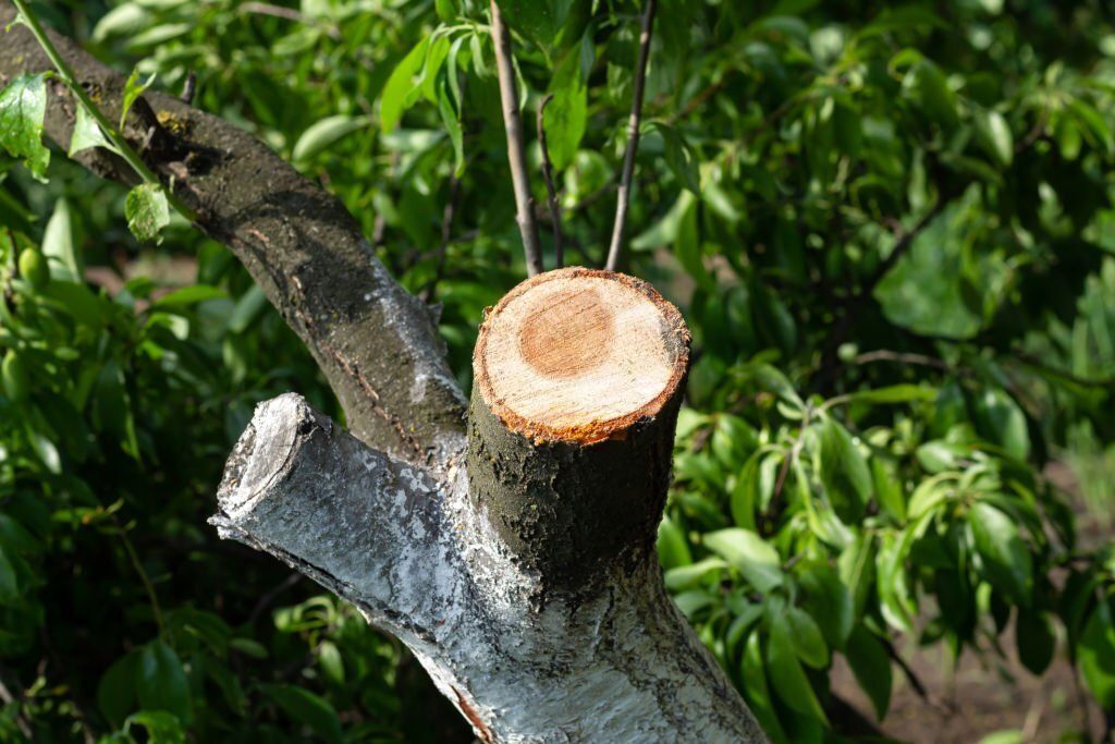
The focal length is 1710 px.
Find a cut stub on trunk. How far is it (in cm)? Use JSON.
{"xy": [575, 422], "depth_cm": 68.6}
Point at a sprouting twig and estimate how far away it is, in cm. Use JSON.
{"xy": [551, 184], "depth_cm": 92.0}
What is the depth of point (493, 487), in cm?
72.8
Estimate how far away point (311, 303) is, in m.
0.86
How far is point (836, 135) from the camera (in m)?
1.22
